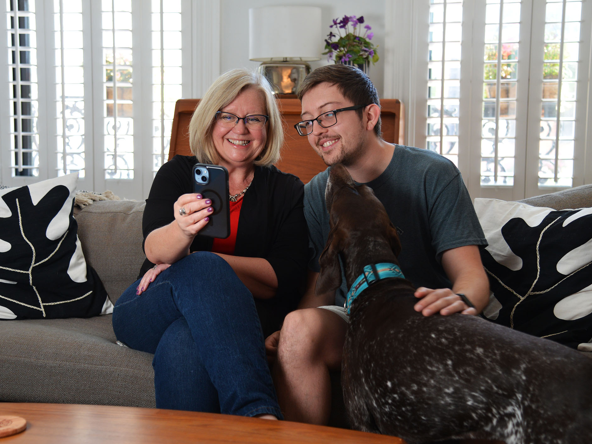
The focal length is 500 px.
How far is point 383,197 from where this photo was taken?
1.61 metres

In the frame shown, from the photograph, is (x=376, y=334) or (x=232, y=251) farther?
(x=232, y=251)

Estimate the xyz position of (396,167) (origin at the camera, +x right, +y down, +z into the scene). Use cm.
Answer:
(32, -18, 163)

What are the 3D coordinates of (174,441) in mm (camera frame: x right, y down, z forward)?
(-199, 360, 830)

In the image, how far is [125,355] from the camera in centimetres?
149

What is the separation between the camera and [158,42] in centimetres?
389

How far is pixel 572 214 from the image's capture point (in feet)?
5.51

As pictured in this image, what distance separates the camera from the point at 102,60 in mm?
3960

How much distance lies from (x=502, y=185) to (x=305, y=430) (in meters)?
3.24

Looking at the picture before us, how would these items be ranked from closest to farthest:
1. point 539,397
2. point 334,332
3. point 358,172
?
1. point 539,397
2. point 334,332
3. point 358,172

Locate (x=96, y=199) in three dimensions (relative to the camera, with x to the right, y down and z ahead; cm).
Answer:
(-89, -10, 224)

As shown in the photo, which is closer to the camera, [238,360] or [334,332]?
[238,360]

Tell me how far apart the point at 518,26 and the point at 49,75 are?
3.56 m

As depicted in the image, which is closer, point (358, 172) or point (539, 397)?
point (539, 397)

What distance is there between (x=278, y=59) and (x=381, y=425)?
296cm

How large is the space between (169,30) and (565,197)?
311 centimetres

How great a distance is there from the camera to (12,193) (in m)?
1.93

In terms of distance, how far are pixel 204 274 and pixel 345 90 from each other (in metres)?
0.78

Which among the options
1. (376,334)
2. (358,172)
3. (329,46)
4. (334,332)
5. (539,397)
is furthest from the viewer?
(329,46)

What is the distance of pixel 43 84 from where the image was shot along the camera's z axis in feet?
13.2

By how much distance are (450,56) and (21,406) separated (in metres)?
3.48

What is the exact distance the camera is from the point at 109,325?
1835 mm

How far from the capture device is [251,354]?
1.18 meters
